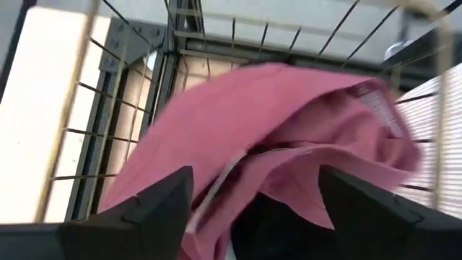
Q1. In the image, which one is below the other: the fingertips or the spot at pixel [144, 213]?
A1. The spot at pixel [144, 213]

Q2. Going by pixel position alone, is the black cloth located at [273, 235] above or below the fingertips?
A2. Below

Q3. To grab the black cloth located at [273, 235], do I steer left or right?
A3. Right

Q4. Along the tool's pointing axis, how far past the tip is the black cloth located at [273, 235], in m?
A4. 0.091 m

